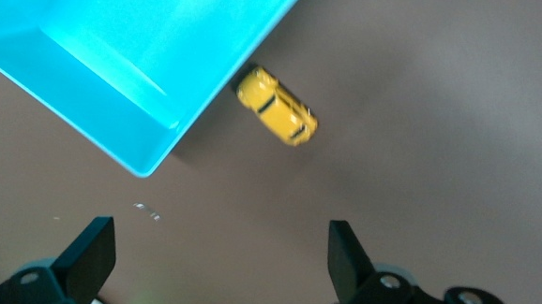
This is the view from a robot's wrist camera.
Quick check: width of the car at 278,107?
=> 50 mm
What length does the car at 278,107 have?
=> 109 mm
